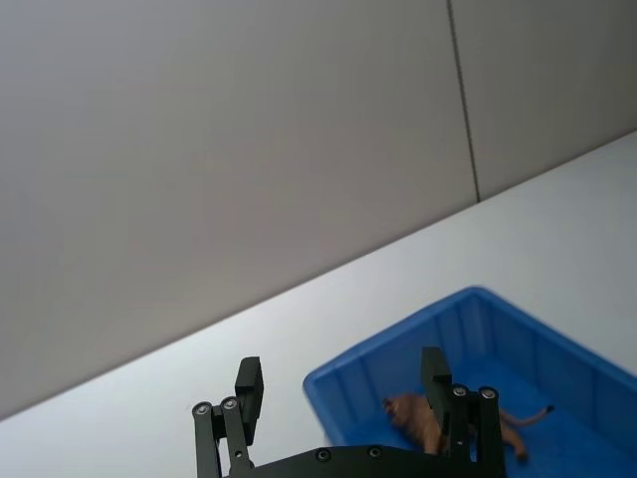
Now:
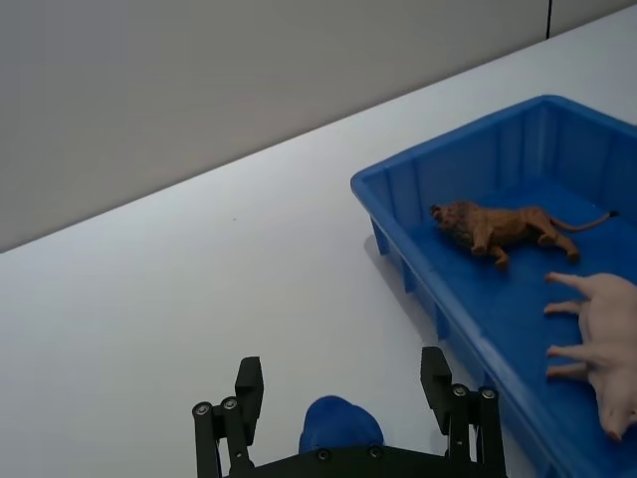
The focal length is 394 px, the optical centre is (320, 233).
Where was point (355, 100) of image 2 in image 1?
[314, 265]
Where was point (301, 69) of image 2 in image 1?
[262, 244]
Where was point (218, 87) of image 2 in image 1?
[184, 265]
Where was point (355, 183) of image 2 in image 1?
[307, 386]
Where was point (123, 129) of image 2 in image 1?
[88, 310]
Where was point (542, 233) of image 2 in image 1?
hidden
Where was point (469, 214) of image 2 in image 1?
[418, 412]
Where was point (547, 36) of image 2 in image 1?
[478, 199]
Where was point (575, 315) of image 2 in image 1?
out of view
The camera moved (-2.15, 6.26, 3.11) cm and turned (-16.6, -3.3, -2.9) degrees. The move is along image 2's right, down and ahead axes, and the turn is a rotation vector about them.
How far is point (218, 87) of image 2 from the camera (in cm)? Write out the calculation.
In image 1: (184, 265)
Lens distortion: small
With the camera's turn undone = (184, 265) rotated by (16.6, 3.3, 2.9) degrees = (208, 144)
Disparity in y = 144 - 87 = 57 px
Pixels from centre = 144 - 233 = -89 px
Depth = (focal length × move down - pixels from centre × move ahead) / disparity = (394 × 6.26 - (-89) × 3.11) / 57 = (2466.44 - (-276.79)) / 57 = 2743.23 / 57 = 48.1 cm
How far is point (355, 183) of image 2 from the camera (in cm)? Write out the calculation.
In image 1: (307, 386)
Lens distortion: small
With the camera's turn undone = (307, 386) rotated by (16.6, 3.3, 2.9) degrees = (326, 265)
Disparity in y = 265 - 183 = 82 px
Pixels from centre = 265 - 233 = 32 px
Depth = (focal length × move down - pixels from centre × move ahead) / disparity = (394 × 6.26 - 32 × 3.11) / 82 = (2466.44 - 99.52) / 82 = 2366.92 / 82 = 28.9 cm
